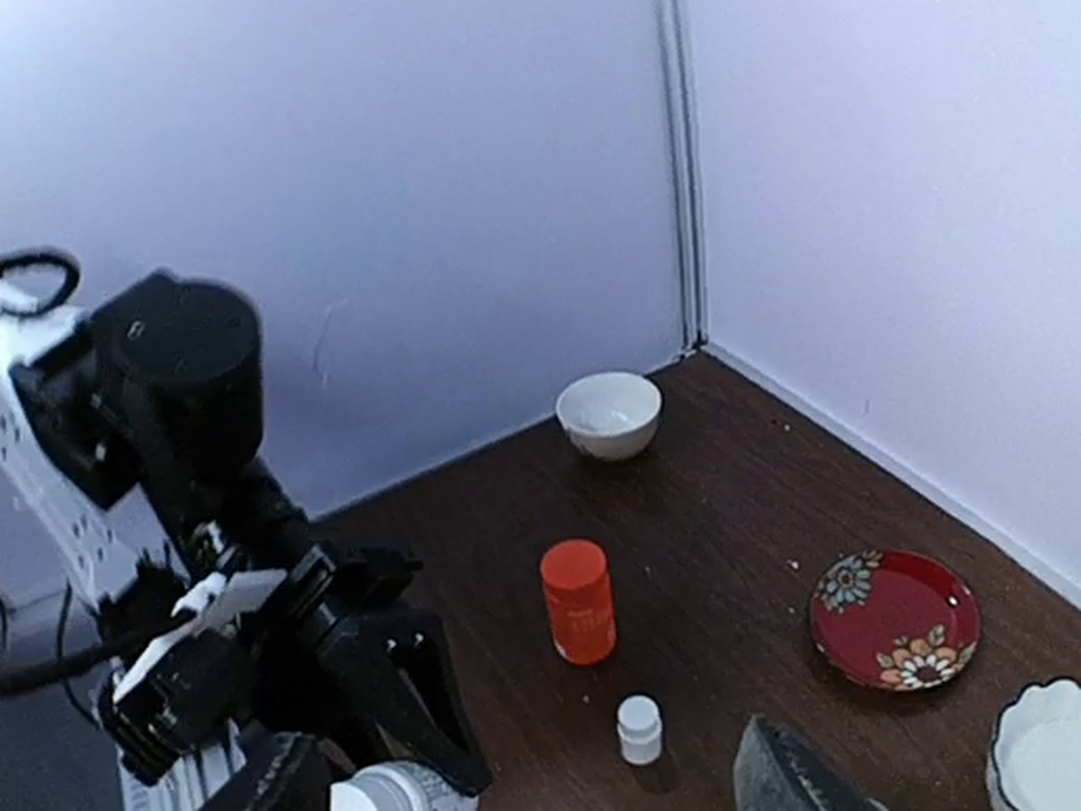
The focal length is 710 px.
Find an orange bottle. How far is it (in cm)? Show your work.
Position in the image: (577, 583)
Edge pixels: (548, 607), (610, 597)
Apparent size = √((610 - 548)² + (607 - 597)²) = 63 px
Actual size ≈ 4.9 cm
Depth = focal length · actual size / apparent size = 710 · 4.9 / 63 = 55.2 cm
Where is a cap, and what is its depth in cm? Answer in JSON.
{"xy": [637, 715], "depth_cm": 47.0}
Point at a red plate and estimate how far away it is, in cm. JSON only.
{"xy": [893, 615], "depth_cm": 54.8}
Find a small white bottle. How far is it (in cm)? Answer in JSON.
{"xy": [394, 805], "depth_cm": 19.9}
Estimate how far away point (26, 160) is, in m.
0.533
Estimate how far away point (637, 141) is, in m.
0.849
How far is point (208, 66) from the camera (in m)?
0.584
